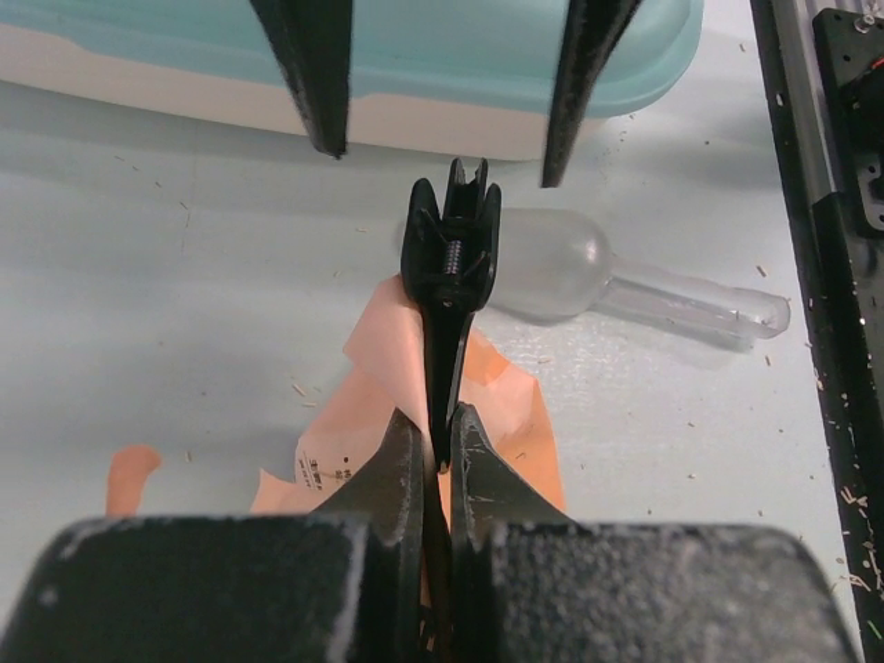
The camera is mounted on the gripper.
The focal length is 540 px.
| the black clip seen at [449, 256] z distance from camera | 0.14 m |
